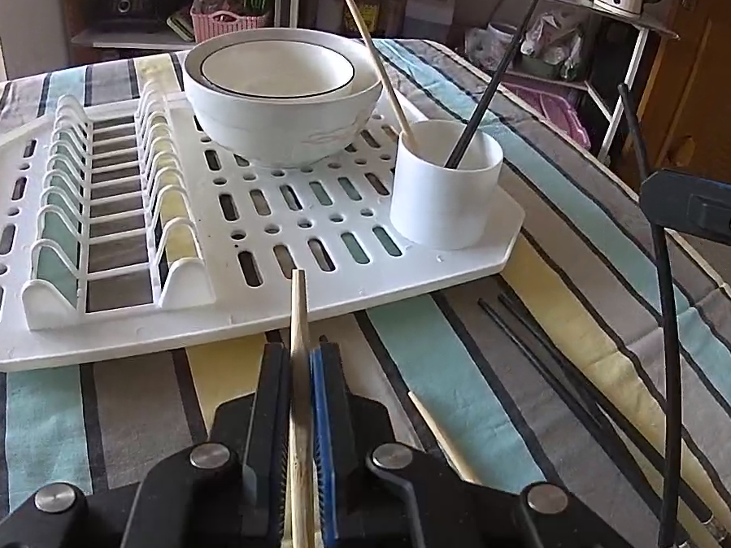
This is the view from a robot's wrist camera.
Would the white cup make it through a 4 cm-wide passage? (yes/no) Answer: No.
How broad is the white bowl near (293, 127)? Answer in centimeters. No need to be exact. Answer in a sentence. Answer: It's about 14 cm across.
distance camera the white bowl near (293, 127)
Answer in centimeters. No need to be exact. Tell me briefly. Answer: Depth: 33 cm.
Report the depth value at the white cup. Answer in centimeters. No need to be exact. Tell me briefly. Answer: Around 30 cm.
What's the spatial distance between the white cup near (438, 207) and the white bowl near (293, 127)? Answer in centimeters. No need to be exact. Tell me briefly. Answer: Close to 11 cm.
